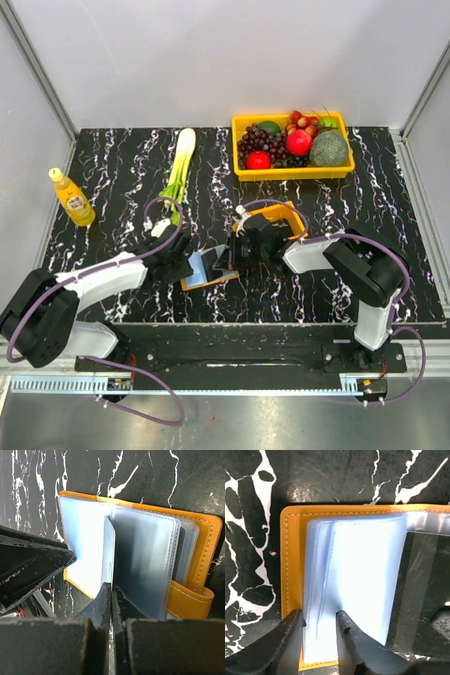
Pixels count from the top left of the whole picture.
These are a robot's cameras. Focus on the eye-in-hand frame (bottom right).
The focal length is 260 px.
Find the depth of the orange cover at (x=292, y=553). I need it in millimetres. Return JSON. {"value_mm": 131}
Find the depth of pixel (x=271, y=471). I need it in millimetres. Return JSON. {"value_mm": 121}
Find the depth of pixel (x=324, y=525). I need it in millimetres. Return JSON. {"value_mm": 124}
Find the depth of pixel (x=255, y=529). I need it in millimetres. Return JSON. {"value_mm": 127}
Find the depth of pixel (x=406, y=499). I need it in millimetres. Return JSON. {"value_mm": 148}
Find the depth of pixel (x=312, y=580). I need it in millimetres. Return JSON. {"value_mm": 135}
